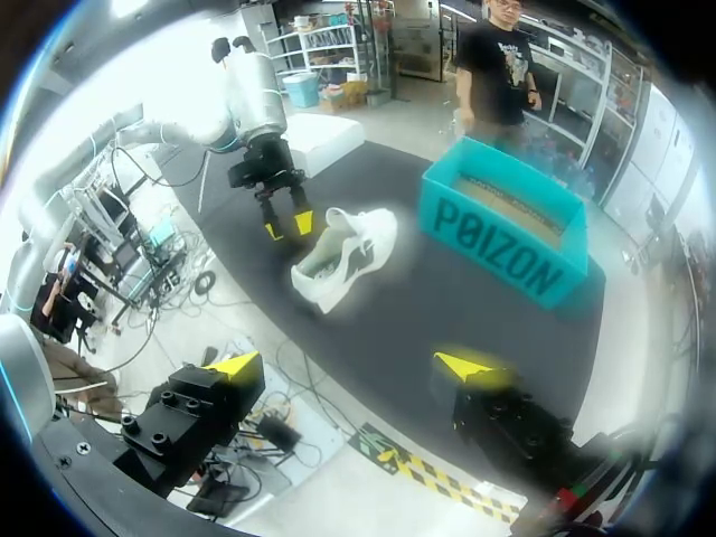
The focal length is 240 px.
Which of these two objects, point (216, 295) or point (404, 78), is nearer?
point (216, 295)

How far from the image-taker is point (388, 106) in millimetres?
2880

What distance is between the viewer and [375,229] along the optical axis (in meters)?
0.489

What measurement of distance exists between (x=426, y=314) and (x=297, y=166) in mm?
626

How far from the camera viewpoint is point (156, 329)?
1355mm

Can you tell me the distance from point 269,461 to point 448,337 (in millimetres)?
973

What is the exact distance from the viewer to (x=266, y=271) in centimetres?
56.0

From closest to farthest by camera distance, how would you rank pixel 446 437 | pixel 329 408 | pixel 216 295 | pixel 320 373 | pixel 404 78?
pixel 446 437
pixel 329 408
pixel 320 373
pixel 216 295
pixel 404 78

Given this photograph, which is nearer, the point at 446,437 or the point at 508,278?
the point at 446,437

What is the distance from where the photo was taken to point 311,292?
0.410 m

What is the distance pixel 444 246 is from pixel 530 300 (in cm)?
25.5

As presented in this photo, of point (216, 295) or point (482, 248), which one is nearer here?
point (482, 248)

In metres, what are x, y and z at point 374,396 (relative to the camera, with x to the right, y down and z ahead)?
(0.044, 0.227, 0.385)

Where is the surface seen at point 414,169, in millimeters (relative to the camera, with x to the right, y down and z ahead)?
(212, -336, 709)

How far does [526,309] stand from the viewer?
421mm

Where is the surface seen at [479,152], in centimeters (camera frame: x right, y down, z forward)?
(37.1, -34.1, 54.3)

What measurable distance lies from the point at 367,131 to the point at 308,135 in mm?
2117

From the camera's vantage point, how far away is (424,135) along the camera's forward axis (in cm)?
229.1

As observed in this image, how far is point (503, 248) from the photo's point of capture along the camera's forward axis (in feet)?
1.345

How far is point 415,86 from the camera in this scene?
3.558m

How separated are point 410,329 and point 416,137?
2540mm

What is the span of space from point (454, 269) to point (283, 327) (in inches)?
15.69

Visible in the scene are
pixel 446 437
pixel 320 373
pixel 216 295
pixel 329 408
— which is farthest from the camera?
pixel 216 295
